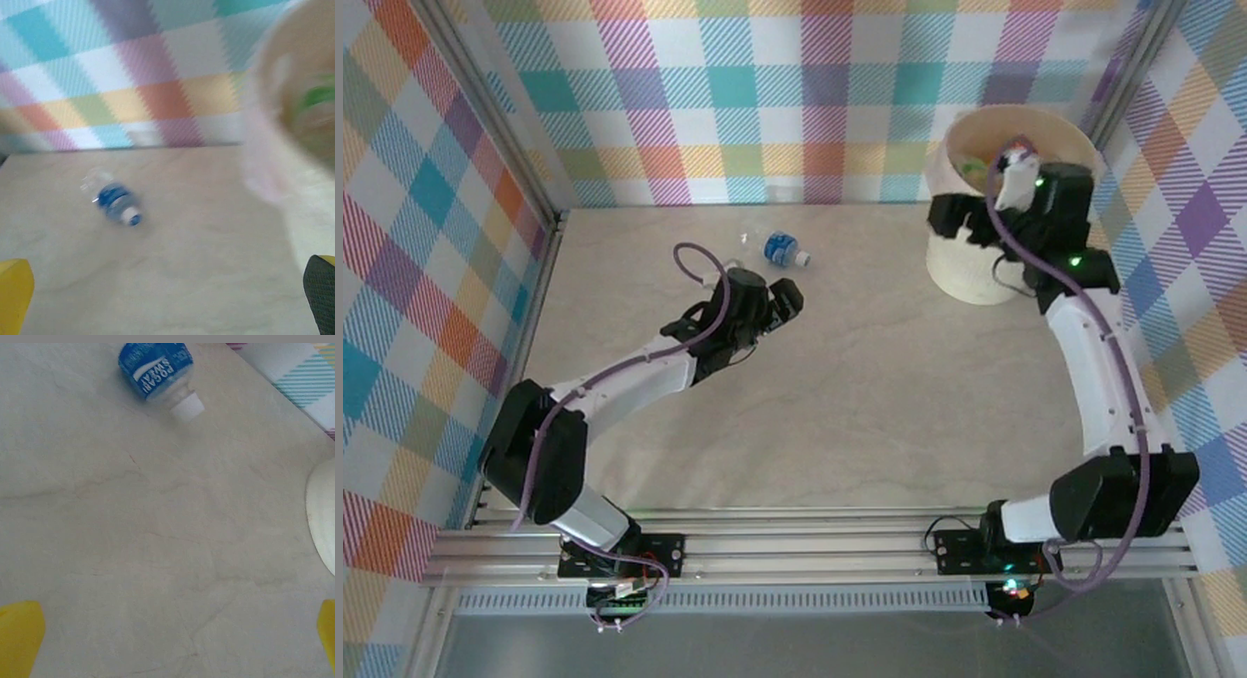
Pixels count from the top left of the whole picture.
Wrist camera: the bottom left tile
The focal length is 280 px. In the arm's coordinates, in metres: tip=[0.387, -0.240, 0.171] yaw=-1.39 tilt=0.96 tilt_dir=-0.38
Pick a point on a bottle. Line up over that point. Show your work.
Bottle: pixel (158, 368)
Going straight down, the gripper lands at: (59, 606)
Offset right in the image ≈ 0.042 m
Offset up in the image ≈ 0.199 m
Image right, in the arm's axes = (cos(yaw), sin(yaw)) = (cos(-1.39), sin(-1.39)) = (0.180, -0.984)
Image up, in the arm's axes = (-sin(yaw), cos(yaw)) = (0.984, 0.180)
Move = offset right * image right + offset up * image up = 0.042 * (0.180, -0.984) + 0.199 * (0.984, 0.180) = (0.203, -0.006) m
Goal = tip + move = (0.387, -0.240) + (0.203, -0.006) = (0.590, -0.246) m
Distance to move = sqrt(0.203^2 + (-0.006)^2) = 0.203 m
Lined up already (within 0.02 m)? 0.203 >= 0.02, so no
